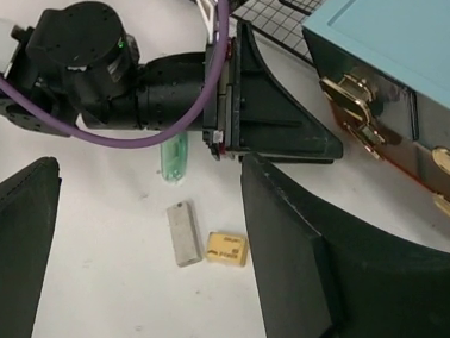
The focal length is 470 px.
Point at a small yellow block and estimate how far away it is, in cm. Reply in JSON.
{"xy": [226, 249], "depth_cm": 38.8}
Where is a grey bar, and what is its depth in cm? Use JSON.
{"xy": [183, 232], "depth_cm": 41.6}
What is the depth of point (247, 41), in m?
0.35
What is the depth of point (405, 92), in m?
0.26
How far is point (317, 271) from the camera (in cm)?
7.5
